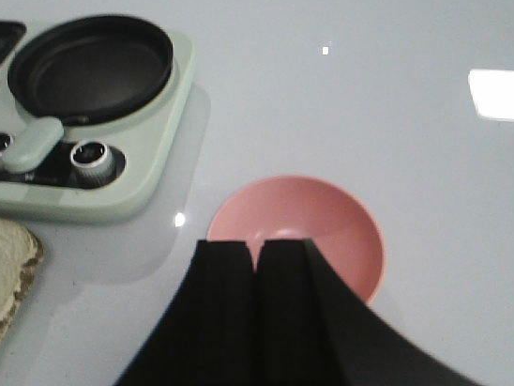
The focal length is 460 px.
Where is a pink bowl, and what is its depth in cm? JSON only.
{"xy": [278, 207], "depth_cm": 39.6}
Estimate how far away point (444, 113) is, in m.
0.51
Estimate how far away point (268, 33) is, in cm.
62.5
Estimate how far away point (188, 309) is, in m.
0.09
